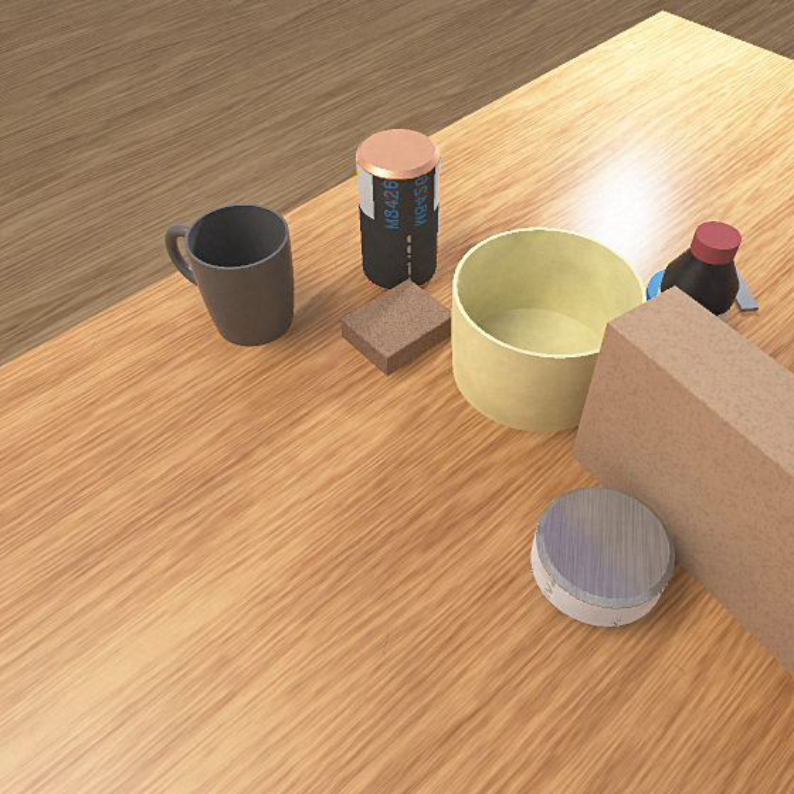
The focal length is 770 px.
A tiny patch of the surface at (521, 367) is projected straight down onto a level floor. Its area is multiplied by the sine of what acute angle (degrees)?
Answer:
1
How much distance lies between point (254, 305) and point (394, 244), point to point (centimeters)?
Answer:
13
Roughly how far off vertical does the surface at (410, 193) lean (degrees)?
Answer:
0
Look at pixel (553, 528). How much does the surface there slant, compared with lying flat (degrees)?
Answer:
0
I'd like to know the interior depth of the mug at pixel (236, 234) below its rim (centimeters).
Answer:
8
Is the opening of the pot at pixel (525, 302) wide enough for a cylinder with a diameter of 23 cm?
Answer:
Nope
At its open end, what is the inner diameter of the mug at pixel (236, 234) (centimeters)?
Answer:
7
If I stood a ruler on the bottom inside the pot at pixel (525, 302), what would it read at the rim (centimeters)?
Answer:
8
